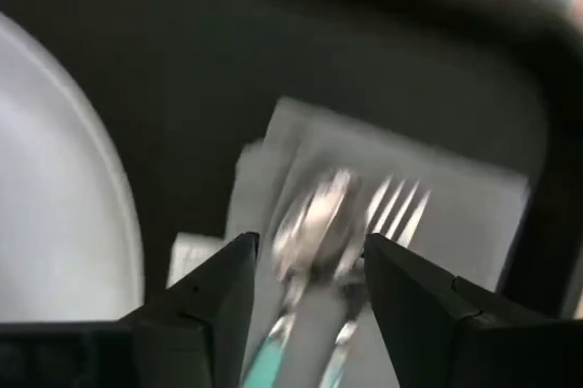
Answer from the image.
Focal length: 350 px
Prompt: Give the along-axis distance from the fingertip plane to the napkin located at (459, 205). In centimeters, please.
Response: 6.6 centimeters.

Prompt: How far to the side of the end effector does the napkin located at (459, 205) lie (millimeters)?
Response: Right 77 millimeters.

